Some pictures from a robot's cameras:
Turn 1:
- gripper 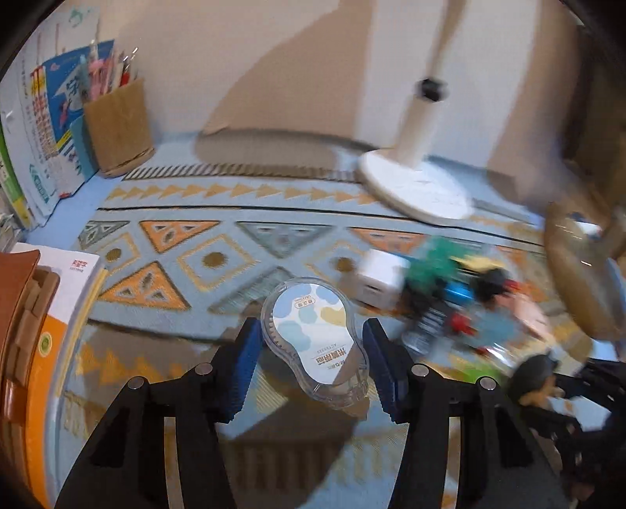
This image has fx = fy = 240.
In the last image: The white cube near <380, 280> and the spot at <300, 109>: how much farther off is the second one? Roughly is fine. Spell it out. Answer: Fifteen centimetres.
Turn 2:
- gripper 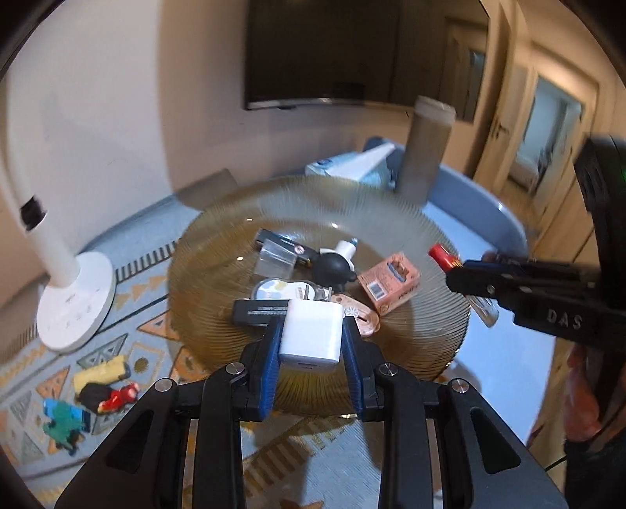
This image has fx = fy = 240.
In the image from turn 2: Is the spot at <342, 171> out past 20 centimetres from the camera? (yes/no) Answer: Yes.
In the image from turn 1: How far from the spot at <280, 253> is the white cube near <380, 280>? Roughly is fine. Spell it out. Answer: Eight centimetres.
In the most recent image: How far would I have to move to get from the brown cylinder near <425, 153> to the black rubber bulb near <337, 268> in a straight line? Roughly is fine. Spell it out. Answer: Twenty-seven centimetres.
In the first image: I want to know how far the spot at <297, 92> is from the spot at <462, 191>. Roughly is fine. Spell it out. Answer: Twenty-seven centimetres.
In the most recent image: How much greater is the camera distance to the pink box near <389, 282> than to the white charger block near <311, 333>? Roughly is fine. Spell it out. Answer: Thirteen centimetres.
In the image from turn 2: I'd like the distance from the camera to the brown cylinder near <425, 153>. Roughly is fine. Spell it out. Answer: Thirty-four centimetres.
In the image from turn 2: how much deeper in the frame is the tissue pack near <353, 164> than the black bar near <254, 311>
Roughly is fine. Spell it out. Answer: Fifteen centimetres.
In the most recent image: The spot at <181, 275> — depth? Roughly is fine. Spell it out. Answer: Eighteen centimetres.
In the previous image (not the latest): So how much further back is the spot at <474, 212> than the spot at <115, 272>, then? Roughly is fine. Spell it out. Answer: Fourteen centimetres.
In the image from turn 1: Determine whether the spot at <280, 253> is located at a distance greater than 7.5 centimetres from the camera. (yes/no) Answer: Yes.
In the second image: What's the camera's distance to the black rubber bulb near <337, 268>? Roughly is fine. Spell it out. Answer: Twenty-four centimetres.
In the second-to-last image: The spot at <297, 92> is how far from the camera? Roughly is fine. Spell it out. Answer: Twenty-eight centimetres.
